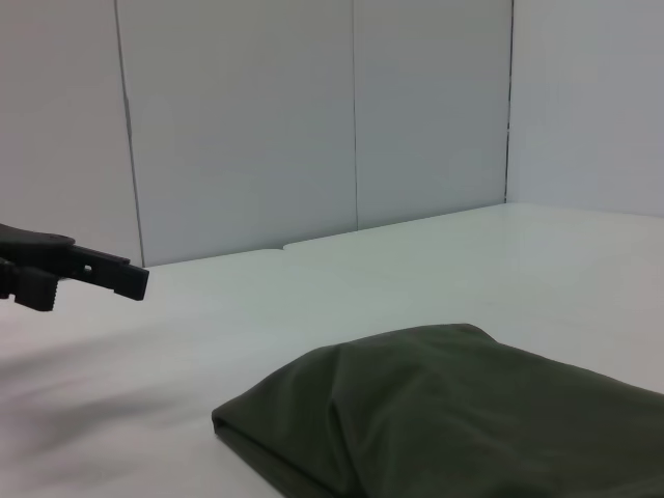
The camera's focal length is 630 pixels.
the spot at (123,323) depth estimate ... 24.9 inches.
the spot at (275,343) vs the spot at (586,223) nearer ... The spot at (275,343).
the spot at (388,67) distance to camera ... 42.4 inches.
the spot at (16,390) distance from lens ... 18.9 inches.
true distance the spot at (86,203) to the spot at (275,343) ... 15.6 inches.
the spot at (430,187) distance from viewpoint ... 46.8 inches.
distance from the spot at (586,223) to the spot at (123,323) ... 30.7 inches.
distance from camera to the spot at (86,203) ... 32.0 inches.
